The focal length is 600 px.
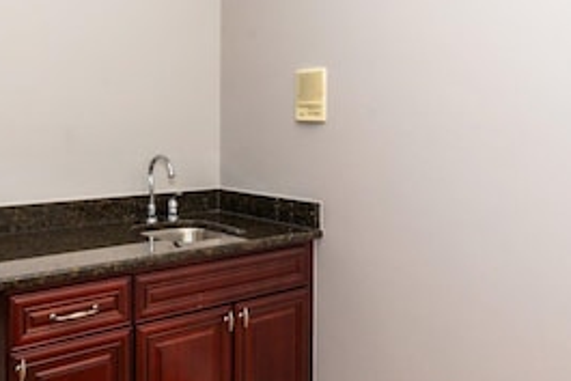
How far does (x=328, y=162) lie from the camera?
7.65 feet

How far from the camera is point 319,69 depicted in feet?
7.63

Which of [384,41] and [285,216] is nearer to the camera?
[384,41]

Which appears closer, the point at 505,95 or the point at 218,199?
the point at 505,95

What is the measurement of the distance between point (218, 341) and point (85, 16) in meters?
1.37

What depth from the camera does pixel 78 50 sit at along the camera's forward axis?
235cm

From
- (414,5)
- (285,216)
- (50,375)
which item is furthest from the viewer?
(285,216)

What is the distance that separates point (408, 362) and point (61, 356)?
1134 millimetres

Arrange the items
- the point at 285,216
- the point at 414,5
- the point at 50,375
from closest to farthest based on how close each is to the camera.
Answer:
the point at 50,375
the point at 414,5
the point at 285,216

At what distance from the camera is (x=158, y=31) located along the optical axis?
8.49ft

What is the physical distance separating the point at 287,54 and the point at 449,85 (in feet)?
2.56

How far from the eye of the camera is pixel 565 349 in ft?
5.57

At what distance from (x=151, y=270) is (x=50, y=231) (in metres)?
0.61

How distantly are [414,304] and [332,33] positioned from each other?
1.03m

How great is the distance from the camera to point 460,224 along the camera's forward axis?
1918mm

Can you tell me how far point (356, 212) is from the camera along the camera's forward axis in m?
2.24

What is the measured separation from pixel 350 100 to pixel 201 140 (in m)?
0.85

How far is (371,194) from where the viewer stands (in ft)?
7.14

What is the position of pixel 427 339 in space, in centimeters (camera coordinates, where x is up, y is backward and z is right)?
(-49, -204, 46)

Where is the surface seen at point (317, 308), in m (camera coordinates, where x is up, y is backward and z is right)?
(-0.47, -2.42, 0.12)

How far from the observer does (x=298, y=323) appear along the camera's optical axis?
7.77ft

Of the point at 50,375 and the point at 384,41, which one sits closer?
the point at 50,375

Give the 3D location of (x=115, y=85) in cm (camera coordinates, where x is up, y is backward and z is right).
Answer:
(44, -247, -71)
